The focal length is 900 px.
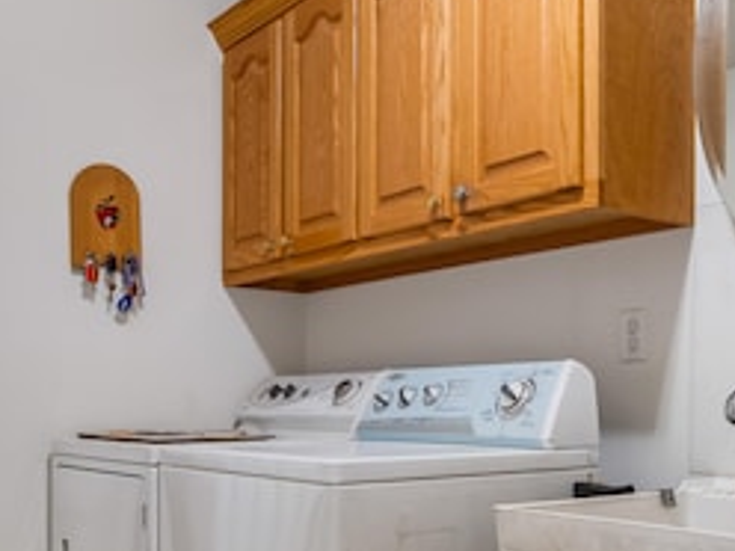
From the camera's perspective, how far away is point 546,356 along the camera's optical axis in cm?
211

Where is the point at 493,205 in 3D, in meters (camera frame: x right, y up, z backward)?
(0.26, 0.13, -1.85)

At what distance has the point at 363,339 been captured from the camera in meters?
2.74

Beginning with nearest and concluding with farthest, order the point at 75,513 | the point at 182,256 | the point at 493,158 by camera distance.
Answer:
the point at 493,158 → the point at 75,513 → the point at 182,256

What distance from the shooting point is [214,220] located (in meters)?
2.83

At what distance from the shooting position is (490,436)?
1856 millimetres

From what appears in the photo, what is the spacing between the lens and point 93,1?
2.70 m

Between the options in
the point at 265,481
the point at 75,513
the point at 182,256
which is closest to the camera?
the point at 265,481

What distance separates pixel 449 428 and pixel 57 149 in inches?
53.7

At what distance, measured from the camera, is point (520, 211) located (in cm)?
181

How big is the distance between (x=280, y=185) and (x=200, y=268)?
1.40 ft

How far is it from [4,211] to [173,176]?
499mm

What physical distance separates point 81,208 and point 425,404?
114 centimetres

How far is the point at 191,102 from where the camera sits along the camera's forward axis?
2.84 metres

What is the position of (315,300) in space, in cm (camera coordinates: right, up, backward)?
(-16, -9, -299)

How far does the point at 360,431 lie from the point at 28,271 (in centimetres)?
100

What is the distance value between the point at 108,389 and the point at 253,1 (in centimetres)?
117

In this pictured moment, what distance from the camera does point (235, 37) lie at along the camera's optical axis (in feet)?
9.21

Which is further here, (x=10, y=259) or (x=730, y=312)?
(x=10, y=259)

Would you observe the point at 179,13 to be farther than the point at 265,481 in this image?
Yes

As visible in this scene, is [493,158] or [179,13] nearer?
[493,158]

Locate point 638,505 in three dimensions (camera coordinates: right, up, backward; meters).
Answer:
(0.48, -0.41, -1.55)

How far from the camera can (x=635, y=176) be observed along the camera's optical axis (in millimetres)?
1712
